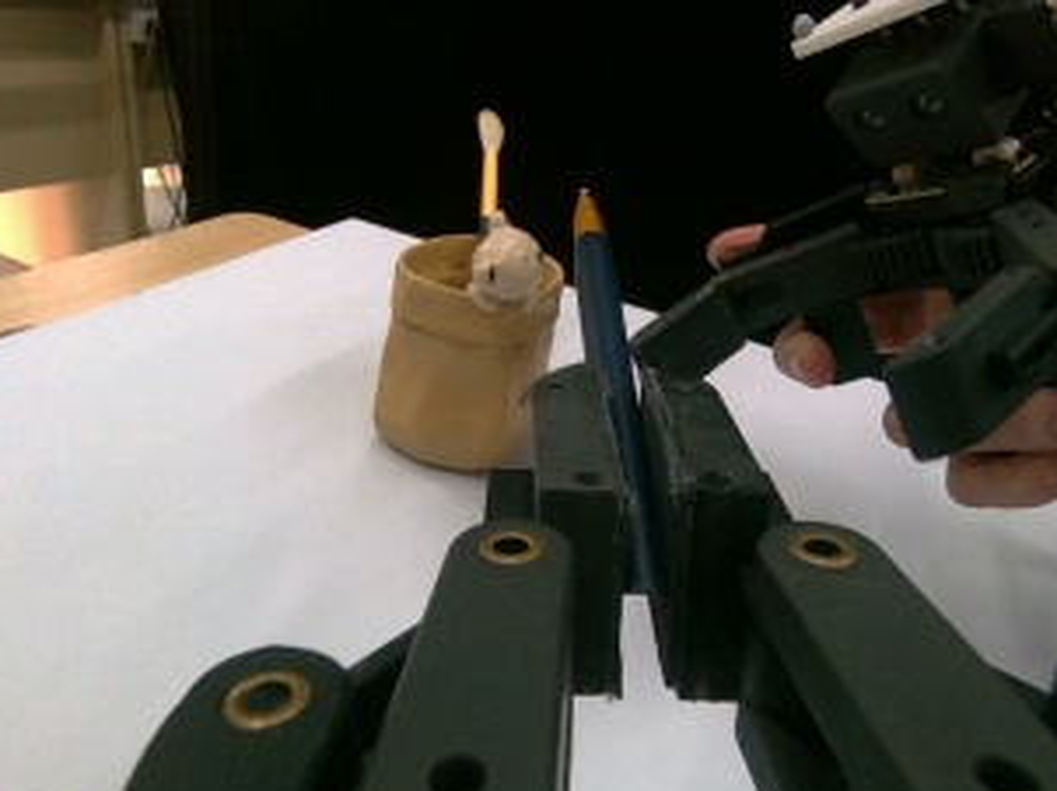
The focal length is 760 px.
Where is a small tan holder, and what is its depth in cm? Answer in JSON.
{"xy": [460, 372], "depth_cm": 29.8}
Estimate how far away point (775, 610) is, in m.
0.070
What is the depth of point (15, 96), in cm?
144.9
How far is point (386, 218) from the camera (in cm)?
135.3
